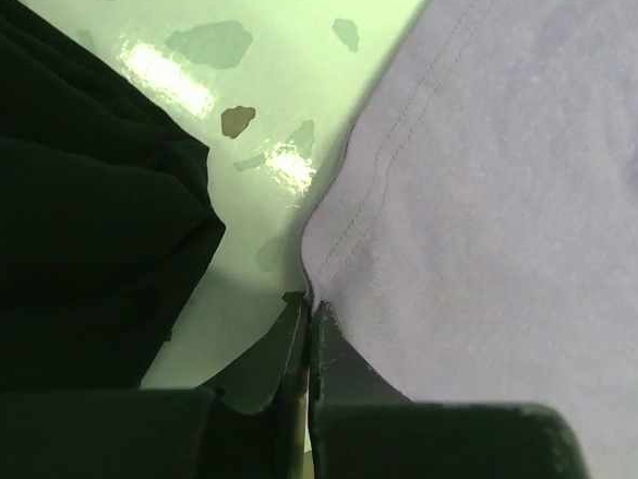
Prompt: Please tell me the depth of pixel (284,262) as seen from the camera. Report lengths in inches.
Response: Roughly 5.8 in

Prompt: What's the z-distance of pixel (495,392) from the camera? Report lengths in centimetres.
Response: Roughly 18.0 cm

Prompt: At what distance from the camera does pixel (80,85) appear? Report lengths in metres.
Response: Roughly 0.100 m

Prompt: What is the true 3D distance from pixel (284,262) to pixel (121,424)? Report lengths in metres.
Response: Roughly 0.116 m

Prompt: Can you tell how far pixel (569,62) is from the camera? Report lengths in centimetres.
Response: Roughly 16.3 cm

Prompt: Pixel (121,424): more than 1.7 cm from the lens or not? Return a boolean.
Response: True

